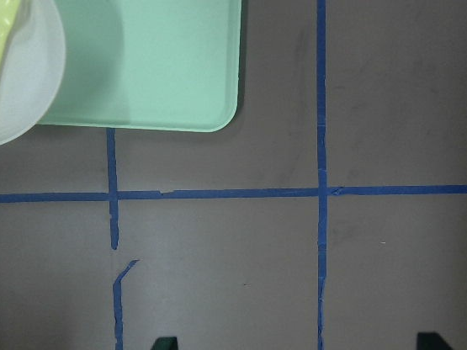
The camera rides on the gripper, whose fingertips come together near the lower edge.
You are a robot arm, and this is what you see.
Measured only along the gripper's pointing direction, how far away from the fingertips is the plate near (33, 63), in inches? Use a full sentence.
The approach-axis offset between the TCP and the plate near (33, 63) is 11.6 inches.

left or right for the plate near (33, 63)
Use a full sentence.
To reach the plate near (33, 63), the hand has to go left.

